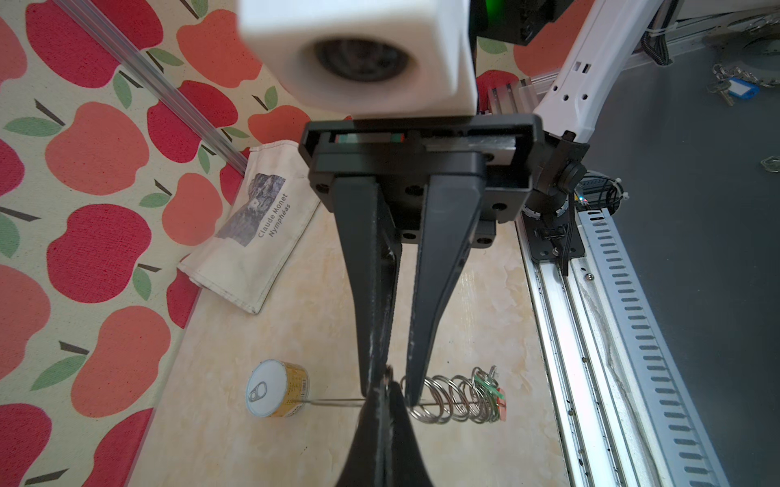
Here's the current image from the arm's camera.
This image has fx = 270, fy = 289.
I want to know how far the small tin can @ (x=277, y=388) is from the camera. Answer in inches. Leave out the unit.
16.0
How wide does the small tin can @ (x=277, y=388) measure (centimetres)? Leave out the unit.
9.2
